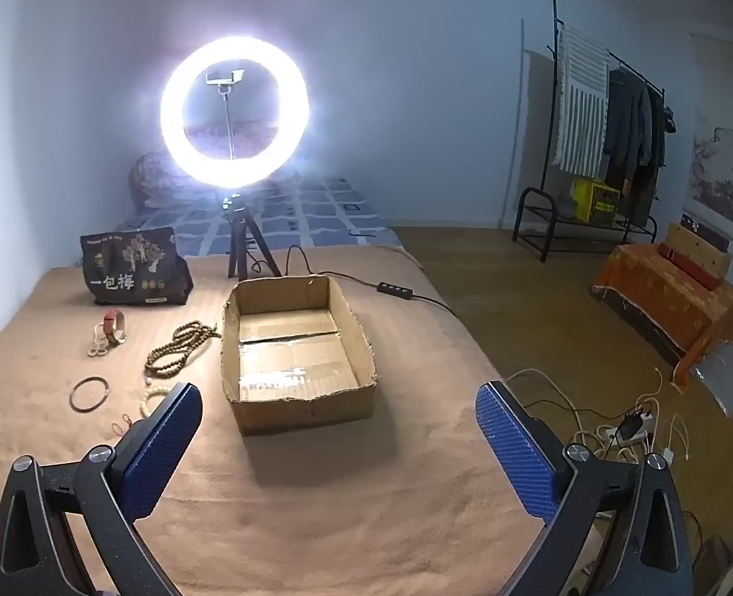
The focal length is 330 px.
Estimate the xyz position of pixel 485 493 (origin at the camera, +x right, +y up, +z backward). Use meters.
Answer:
(0.133, -0.209, -0.289)

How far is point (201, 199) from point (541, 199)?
78.43 inches

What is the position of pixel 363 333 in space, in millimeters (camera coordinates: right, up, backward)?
(-4, -45, -414)

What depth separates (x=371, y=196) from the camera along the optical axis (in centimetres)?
185.5

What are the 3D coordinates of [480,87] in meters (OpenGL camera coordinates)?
(0.738, 1.284, -1.614)

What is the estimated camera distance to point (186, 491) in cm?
25.5

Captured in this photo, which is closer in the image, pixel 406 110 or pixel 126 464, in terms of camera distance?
pixel 126 464

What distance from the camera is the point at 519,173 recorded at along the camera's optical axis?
1.981 meters

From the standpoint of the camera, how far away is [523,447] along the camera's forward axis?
77 mm

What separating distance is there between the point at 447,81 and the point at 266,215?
1381mm

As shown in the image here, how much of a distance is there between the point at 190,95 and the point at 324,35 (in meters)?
1.365

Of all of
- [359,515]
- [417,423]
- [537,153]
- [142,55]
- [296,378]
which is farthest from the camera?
[537,153]

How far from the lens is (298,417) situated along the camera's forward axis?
33.1 cm

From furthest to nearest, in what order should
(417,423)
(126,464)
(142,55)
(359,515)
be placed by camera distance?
1. (142,55)
2. (417,423)
3. (359,515)
4. (126,464)

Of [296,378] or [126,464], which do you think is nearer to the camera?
[126,464]

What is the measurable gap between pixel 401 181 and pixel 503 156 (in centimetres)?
75.6

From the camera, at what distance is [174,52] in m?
1.110

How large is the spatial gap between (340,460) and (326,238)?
677mm

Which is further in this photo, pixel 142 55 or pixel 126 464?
pixel 142 55

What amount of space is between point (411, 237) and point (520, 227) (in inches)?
34.51

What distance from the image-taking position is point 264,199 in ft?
4.103

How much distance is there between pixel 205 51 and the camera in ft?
1.185

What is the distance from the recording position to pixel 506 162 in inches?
75.60
